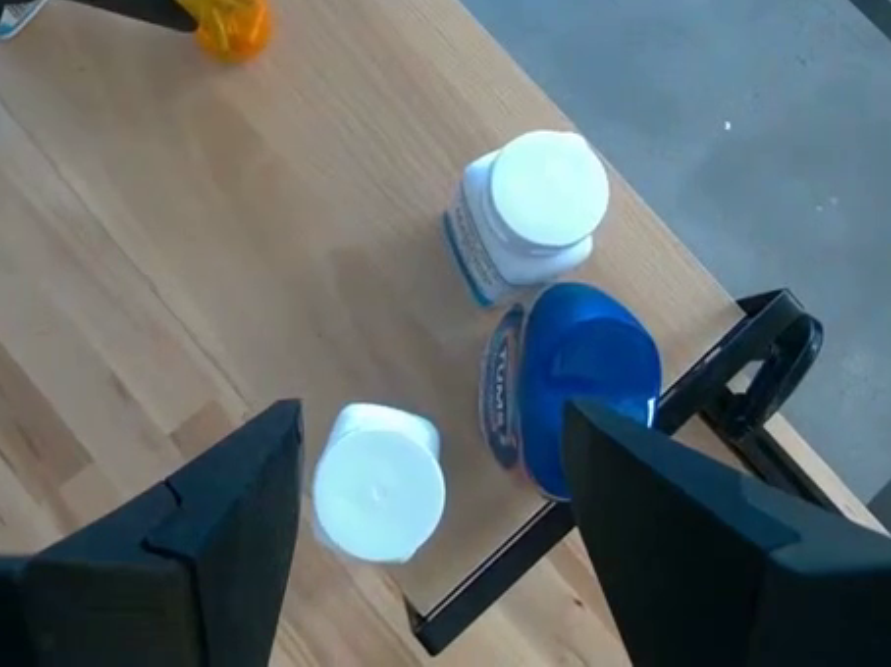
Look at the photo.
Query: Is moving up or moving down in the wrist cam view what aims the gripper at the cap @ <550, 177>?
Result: Move up in the image.
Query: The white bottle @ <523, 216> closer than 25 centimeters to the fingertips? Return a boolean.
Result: true
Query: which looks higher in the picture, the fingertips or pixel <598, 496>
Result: The fingertips are higher in the picture.
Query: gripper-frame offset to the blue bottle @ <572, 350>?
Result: It's 4.7 centimeters right, 2.1 centimeters down and 7.9 centimeters forward.
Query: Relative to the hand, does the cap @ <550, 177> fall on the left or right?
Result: Right.
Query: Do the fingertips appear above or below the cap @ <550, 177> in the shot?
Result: In the shot, the fingertips are below the cap @ <550, 177>.
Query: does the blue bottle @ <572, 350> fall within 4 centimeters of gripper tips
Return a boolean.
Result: false
